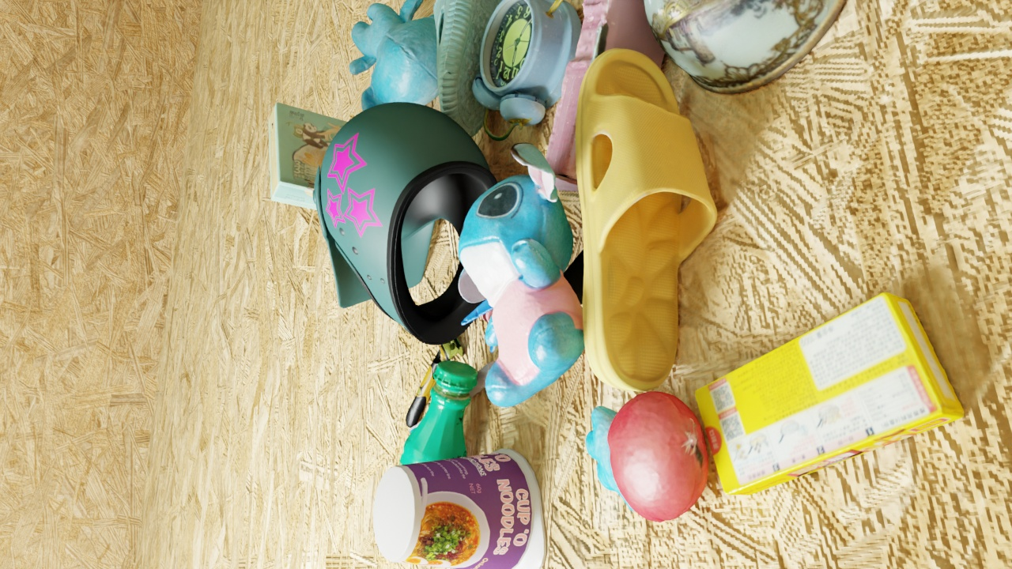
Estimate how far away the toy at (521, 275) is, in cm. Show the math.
Opposite edges: (514, 145), (542, 390)
Real size parallel to the image plane ~ 20.4 cm
Apparent size = sqrt((542 - 514)**2 + (390 - 145)**2) = 247 px
Focal length ~ 730 px
Distance from the camera = focal length * real size / apparent size = 730 * 20.4 / 247 = 60.3 cm
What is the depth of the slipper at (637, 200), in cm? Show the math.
Opposite edges: (635, 51), (650, 390)
Real size parallel to the image plane ~ 25.5 cm
Apparent size = sqrt((650 - 635)**2 + (390 - 51)**2) = 339 px
Distance from the camera = focal length * real size / apparent size = 730 * 25.5 / 339 = 54.9 cm
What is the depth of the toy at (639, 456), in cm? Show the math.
Opposite edges: (652, 391), (652, 521)
Real size parallel to the image plane ~ 9.7 cm
Apparent size = 521 - 391 = 130 px
Distance from the camera = focal length * real size / apparent size = 730 * 9.7 / 130 = 54.5 cm
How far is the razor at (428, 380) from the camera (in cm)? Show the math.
Opposite edges: (458, 340), (405, 422)
Real size parallel to the image plane ~ 11.6 cm
Apparent size = sqrt((458 - 405)**2 + (422 - 340)**2) = 98 px
Distance from the camera = focal length * real size / apparent size = 730 * 11.6 / 98 = 86.4 cm
